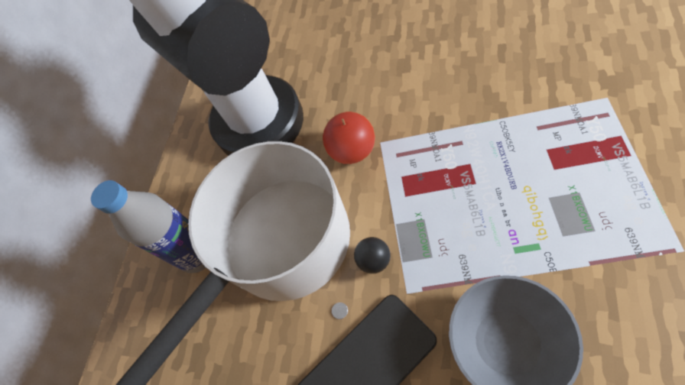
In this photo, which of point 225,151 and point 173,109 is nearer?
point 225,151

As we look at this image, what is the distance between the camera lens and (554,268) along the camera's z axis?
475mm

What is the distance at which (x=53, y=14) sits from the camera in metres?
0.653

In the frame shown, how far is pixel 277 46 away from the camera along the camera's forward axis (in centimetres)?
71.3

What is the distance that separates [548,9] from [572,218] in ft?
1.099

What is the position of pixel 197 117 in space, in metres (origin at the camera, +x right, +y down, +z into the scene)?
(-0.228, -0.119, 0.678)

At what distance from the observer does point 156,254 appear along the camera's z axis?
0.491 meters

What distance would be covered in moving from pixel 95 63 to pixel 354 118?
0.492m

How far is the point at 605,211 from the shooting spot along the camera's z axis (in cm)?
49.2

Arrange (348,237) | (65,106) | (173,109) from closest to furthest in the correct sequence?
(348,237) < (65,106) < (173,109)

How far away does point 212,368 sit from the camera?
1.640 ft

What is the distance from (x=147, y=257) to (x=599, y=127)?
61.2cm

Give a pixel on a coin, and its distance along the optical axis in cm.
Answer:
(339, 310), 49.9 cm

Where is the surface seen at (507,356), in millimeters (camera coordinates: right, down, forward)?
(170, 169, 443)

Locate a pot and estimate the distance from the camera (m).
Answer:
(257, 236), 0.560 m

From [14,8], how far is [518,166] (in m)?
0.711

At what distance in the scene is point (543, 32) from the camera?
0.620 metres

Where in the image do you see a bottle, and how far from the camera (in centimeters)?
(148, 224), 44.5 centimeters

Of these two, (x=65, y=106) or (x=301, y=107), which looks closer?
(x=301, y=107)

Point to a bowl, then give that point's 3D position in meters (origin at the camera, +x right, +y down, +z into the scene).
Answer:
[515, 334], at (0.181, 0.149, 0.450)

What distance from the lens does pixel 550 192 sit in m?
0.514
